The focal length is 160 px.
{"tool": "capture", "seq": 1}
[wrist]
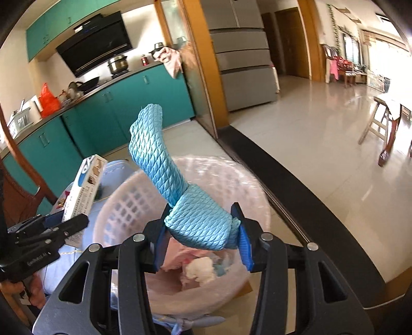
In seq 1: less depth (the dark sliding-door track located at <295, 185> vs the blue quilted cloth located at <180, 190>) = the blue quilted cloth
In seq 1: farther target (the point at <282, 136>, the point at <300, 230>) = the point at <282, 136>
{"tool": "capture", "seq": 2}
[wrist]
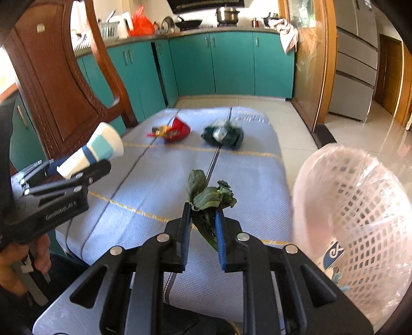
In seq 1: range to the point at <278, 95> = 204.1cm
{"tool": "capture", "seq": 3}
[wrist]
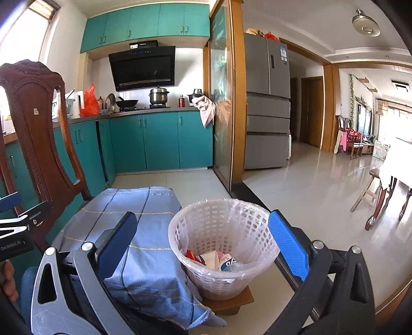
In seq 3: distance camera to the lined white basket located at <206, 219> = 46.9cm
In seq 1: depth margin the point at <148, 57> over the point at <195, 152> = 34.9cm
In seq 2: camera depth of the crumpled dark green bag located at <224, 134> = 27.7cm
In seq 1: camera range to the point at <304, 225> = 55.2cm
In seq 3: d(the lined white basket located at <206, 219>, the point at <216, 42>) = 183.0cm
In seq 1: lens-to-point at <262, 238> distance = 7.6cm
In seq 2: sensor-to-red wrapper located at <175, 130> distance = 31.2cm
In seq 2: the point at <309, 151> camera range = 88.4cm
